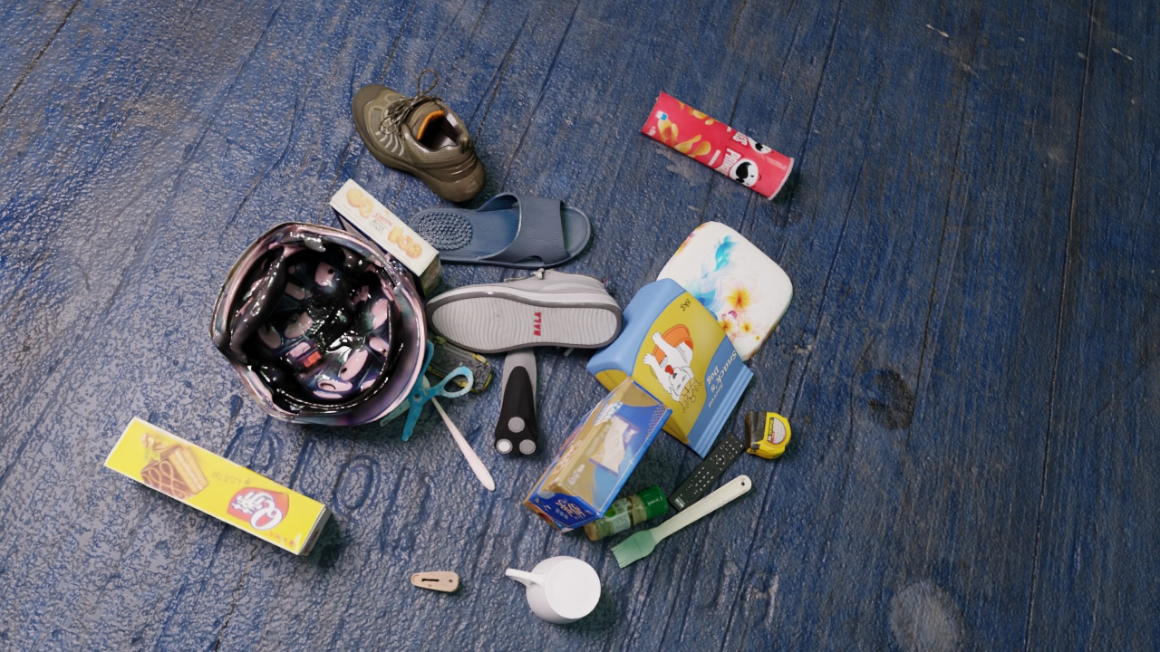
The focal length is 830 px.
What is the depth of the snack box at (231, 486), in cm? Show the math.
Edges: (118, 440), (320, 533)
Actual size parallel to the image plane ≈ 25.4 cm
Apparent size = √((320 − 118)² + (533 − 440)²) = 222 px
Distance from the camera = focal length × actual size ÷ apparent size = 830 × 25.4 ÷ 222 = 95.0 cm
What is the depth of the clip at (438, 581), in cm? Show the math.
Edges: (411, 581), (459, 581)
Actual size parallel to the image plane ≈ 6.0 cm
Apparent size = 459 − 411 = 48 px
Distance from the camera = focal length × actual size ÷ apparent size = 830 × 6.0 ÷ 48 = 103.8 cm
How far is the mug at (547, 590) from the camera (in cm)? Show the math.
Edges: (505, 575), (598, 575)
Actual size parallel to the image plane ≈ 11.2 cm
Apparent size = 598 − 505 = 93 px
Distance from the camera = focal length × actual size ÷ apparent size = 830 × 11.2 ÷ 93 = 100.0 cm
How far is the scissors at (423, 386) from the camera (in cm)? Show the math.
Edges: (433, 345), (380, 424)
Actual size parallel to the image plane ≈ 12.3 cm
Apparent size = √((433 − 380)² + (424 − 345)²) = 95 px
Distance from the camera = focal length × actual size ÷ apparent size = 830 × 12.3 ÷ 95 = 107.5 cm
